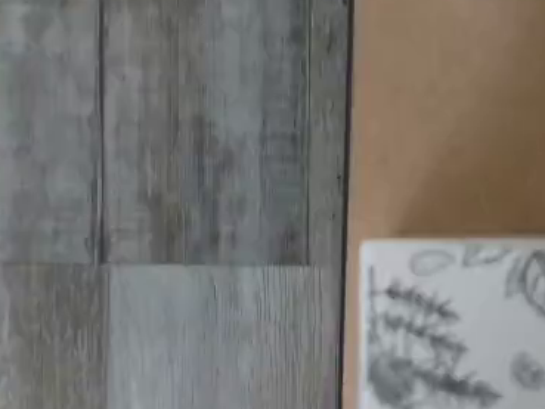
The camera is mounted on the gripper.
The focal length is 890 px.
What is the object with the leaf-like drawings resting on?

It is resting on a plain brown surface.

In this photo, does the grey wood floor at pixel column 101, row 179 lie less than 800 mm from the point the shot was taken from? (Y/N)

Y.

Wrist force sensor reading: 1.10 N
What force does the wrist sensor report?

1.10 N

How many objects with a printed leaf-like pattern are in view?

One

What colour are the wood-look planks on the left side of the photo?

The planks are grey.

I need to know: is the brown board at pixel column 514, row 105 over 400 mm from the camera? (Y/N)

N.

Checking: how far is point column 90, row 319 from my camera right now (millimetres)?

~373 mm.

